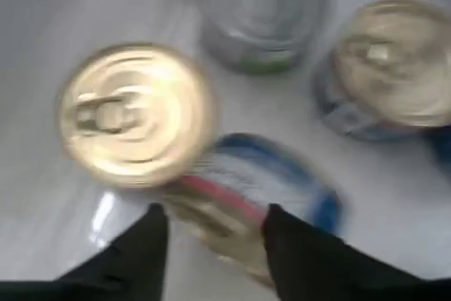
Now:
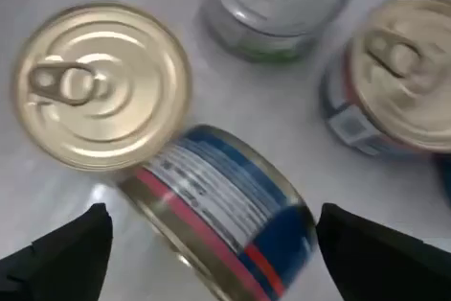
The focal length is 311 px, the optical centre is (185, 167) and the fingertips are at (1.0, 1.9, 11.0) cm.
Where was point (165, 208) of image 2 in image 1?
[221, 202]
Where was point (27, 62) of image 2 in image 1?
[67, 103]
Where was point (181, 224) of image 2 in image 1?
[239, 214]
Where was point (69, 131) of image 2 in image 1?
[112, 156]
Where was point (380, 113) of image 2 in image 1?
[374, 103]
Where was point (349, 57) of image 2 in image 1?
[336, 61]
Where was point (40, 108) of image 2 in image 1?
[84, 140]
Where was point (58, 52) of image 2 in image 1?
[91, 90]
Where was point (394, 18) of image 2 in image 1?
[371, 23]
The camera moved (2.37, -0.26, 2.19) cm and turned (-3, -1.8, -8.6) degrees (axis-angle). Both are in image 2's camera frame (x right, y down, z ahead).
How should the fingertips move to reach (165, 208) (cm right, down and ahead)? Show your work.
In image 1: (221, 202)
Lens distortion: small
With the camera's turn undone = (221, 202) rotated by (3, 1.8, 8.6) degrees = (226, 191)
Disparity in x = 226 - 165 = 61 px
Pixels from centre = 226 - 185 = 41 px
Depth = (focal length * move right - pixels from centre * move ahead) / disparity = (311 * 2.37 - 41 * 2.19) / 61 = (737.07 - 89.79) / 61 = 647.28 / 61 = 10.6 cm
Right of the camera = (x - centre x) * depth / focal length = (165 - 185) * 10.6 / 311 = -0.7 cm
Down from the camera = (y - centre y) * depth / focal length = (208 - 167) * 10.6 / 311 = 1.4 cm
Offset = (right, down, depth) - fingertips = (-0.7, 1.4, 10.6) - (1.0, 1.9, 11.0) = (-1.7, -0.5, -0.4) cm
If I closed now, would that point be between the fingertips? yes
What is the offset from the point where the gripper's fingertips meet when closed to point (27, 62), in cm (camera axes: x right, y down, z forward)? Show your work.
In image 1: (67, 103)
Lens distortion: small
With the camera's turn undone = (67, 103) rotated by (3, 1.8, 8.6) degrees = (89, 70)
Disparity in x = 89 - 27 = 62 px
Pixels from centre = 89 - 185 = -96 px
Depth = (focal length * move right - pixels from centre * move ahead) / disparity = (311 * 2.37 - (-96) * 2.19) / 62 = (737.07 - (-210.24)) / 62 = 947.31 / 62 = 15.3 cm
Right of the camera = (x - centre x) * depth / focal length = (27 - 185) * 15.3 / 311 = -7.8 cm
Down from the camera = (y - centre y) * depth / focal length = (62 - 167) * 15.3 / 311 = -5.2 cm
Offset = (right, down, depth) - fingertips = (-7.8, -5.2, 15.3) - (1.0, 1.9, 11.0) = (-8.8, -7.1, 4.3) cm
If I closed now, would that point be between the fingertips? no
